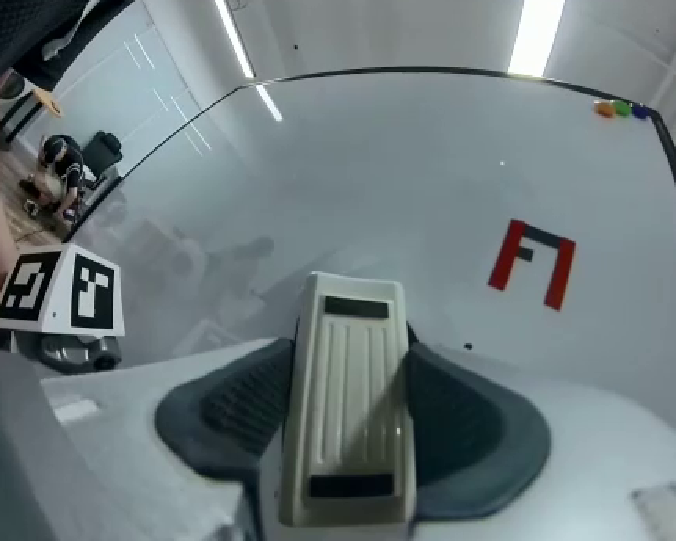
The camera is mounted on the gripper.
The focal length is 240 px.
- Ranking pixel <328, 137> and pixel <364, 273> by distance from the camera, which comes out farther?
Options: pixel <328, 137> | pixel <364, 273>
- pixel <328, 137>
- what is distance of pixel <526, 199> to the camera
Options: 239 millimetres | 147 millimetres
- 147 millimetres
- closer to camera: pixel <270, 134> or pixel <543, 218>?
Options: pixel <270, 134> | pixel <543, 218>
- pixel <543, 218>
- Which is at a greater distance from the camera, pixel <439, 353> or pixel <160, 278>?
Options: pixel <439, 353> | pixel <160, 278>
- pixel <160, 278>
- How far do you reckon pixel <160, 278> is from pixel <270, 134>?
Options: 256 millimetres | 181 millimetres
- 256 millimetres
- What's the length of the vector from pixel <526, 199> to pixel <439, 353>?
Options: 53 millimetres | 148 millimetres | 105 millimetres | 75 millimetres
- 148 millimetres
